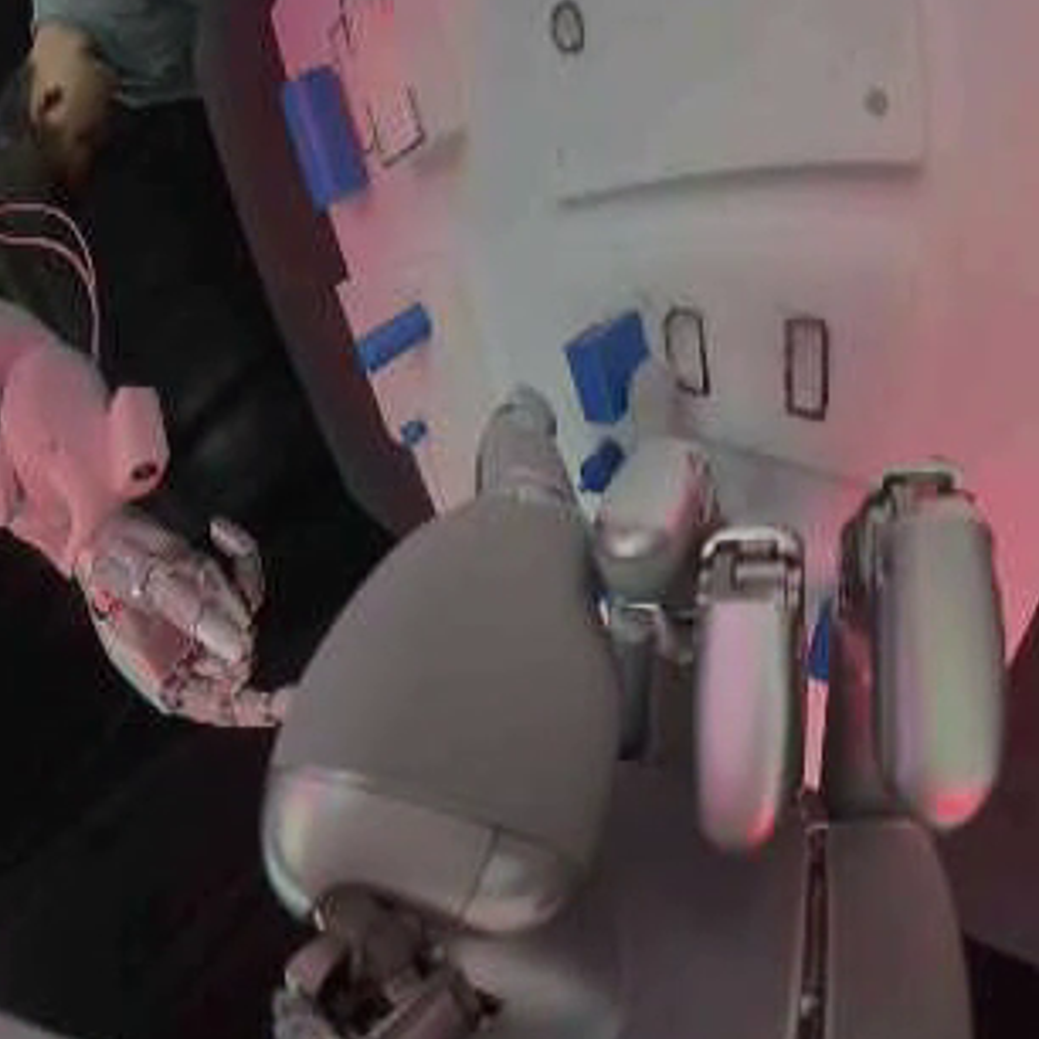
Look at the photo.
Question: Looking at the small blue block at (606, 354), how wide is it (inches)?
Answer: 0.9 in.

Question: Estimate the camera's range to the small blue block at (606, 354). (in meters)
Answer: 0.140 m.

